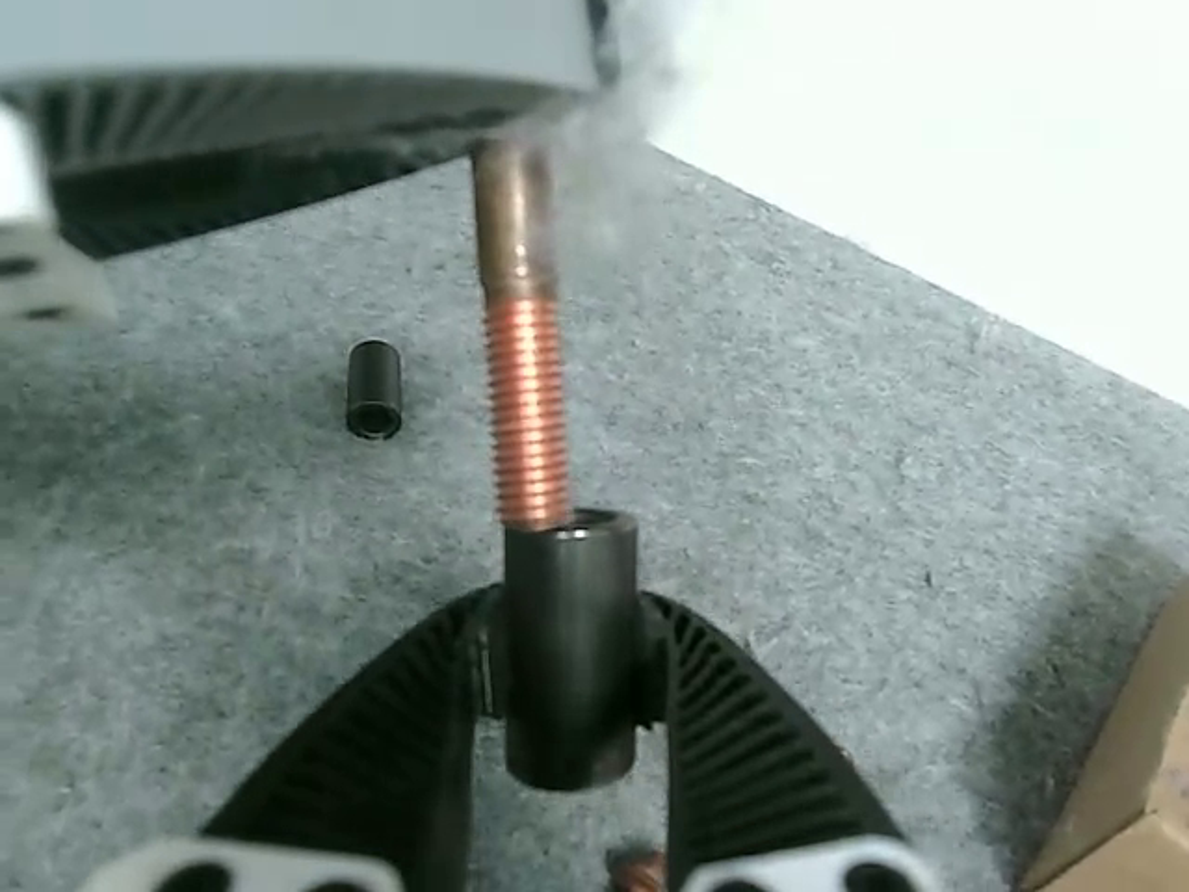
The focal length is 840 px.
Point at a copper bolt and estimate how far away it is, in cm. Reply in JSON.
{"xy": [513, 214], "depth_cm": 11.2}
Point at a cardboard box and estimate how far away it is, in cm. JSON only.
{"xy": [1121, 835], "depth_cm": 17.5}
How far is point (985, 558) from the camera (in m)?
0.293
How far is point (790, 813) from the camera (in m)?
0.084
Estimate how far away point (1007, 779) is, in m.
0.228
